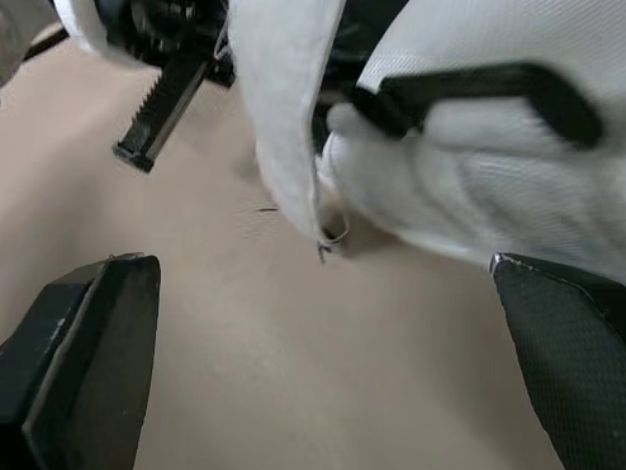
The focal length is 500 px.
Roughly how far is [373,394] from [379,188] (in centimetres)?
5.3

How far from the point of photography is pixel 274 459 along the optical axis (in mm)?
132

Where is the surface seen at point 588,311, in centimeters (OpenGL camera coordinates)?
(3.9, -1.1, -7.3)

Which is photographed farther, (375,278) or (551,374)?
(375,278)

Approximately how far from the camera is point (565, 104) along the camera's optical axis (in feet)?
0.250

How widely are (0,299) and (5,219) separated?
64 millimetres

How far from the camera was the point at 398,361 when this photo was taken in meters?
0.128

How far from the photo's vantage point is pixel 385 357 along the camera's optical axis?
130 millimetres

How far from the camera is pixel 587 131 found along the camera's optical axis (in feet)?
0.250

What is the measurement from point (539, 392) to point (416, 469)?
4.0 cm

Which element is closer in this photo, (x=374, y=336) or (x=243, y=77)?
(x=243, y=77)

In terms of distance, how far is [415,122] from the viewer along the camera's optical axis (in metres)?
0.100

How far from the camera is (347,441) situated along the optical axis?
0.411 ft

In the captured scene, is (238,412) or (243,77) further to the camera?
(238,412)

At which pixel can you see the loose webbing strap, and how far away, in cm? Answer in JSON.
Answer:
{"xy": [285, 65], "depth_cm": 8.8}

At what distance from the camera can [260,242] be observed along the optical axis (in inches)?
6.96

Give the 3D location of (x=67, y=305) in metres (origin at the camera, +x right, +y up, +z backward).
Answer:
(-0.034, -0.010, -0.066)
